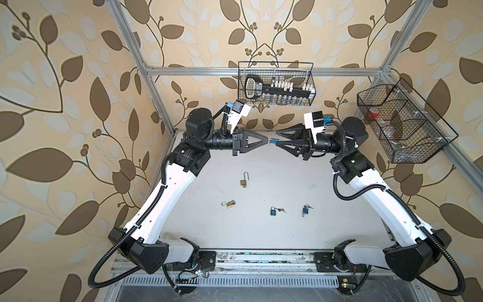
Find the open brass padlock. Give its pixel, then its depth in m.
(243, 183), 0.984 m
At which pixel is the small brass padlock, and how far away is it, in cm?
(229, 204), 90.4 cm
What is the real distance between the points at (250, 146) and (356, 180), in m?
0.296
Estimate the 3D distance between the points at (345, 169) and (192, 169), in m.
0.406
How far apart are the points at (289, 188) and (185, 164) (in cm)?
64.9
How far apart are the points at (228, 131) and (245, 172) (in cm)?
52.7
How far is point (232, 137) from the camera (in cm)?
48.8
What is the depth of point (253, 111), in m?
1.151
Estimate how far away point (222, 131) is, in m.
0.496
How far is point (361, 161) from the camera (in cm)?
50.5
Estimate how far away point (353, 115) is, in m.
1.168
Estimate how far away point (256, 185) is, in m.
0.980
